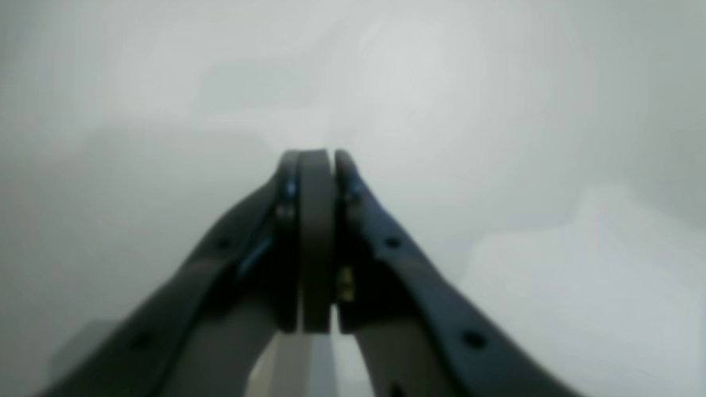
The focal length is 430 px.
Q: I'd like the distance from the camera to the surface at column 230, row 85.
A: Close to 137 mm.
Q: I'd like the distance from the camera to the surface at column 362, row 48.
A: Close to 144 mm.
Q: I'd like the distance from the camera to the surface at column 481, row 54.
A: Close to 152 mm.
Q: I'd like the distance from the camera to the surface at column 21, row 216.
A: Close to 126 mm.
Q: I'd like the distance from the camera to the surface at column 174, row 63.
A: Close to 133 mm.
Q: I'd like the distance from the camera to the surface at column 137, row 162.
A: Close to 131 mm.
